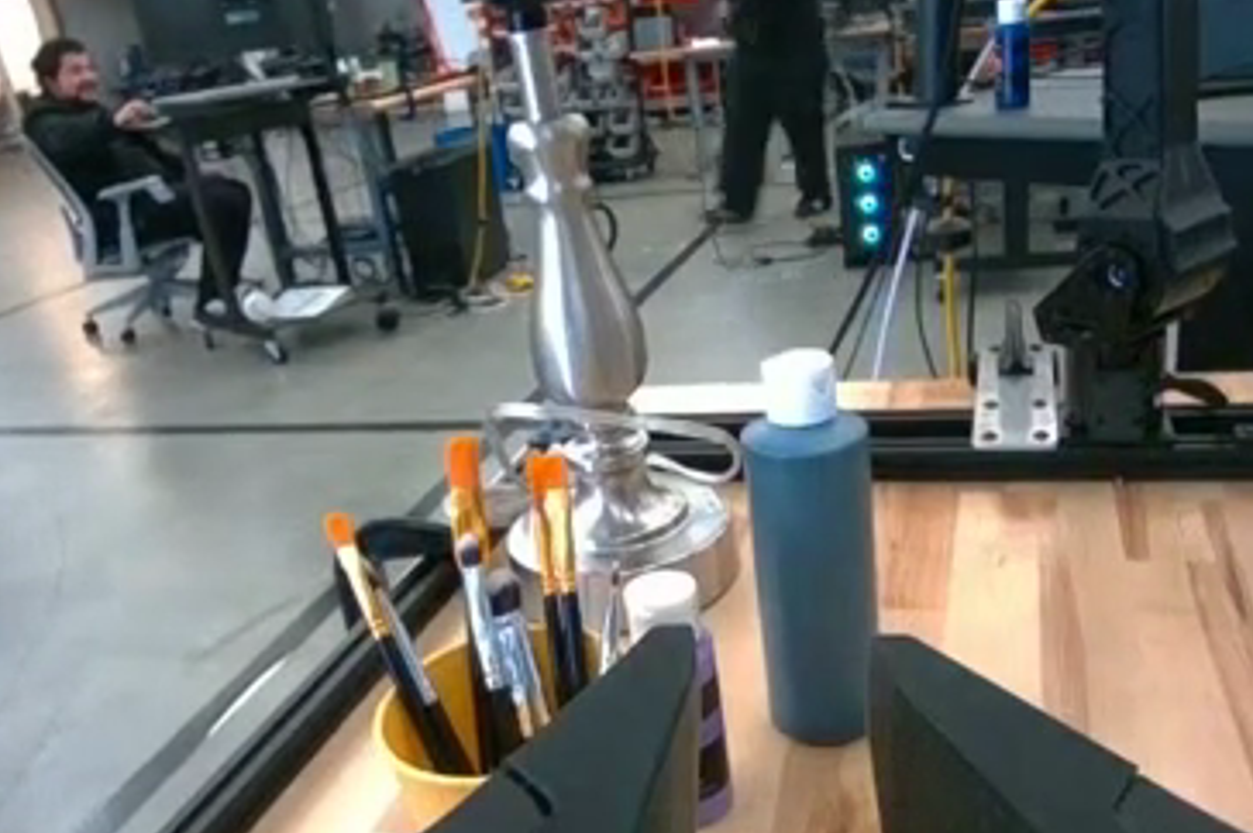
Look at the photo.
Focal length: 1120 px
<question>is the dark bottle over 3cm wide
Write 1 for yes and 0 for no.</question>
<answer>1</answer>
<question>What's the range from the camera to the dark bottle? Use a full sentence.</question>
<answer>In this image, the depth of the dark bottle is roughly 43.2cm.</answer>
